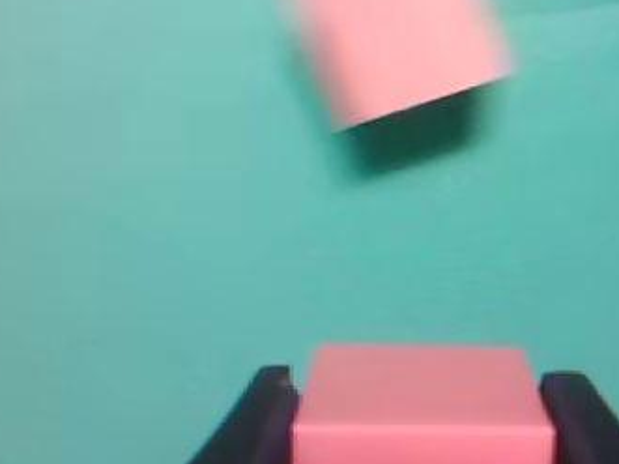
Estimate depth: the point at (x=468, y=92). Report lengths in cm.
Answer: 19.6 cm.
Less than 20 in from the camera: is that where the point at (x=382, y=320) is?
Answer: yes
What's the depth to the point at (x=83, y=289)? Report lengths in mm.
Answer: I'd estimate 218 mm.
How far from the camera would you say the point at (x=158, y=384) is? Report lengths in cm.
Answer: It's about 21.9 cm away.
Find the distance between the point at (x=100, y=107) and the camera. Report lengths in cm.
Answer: Its depth is about 21.0 cm.
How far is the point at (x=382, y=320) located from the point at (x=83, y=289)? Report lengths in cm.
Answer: 6.8 cm or so.
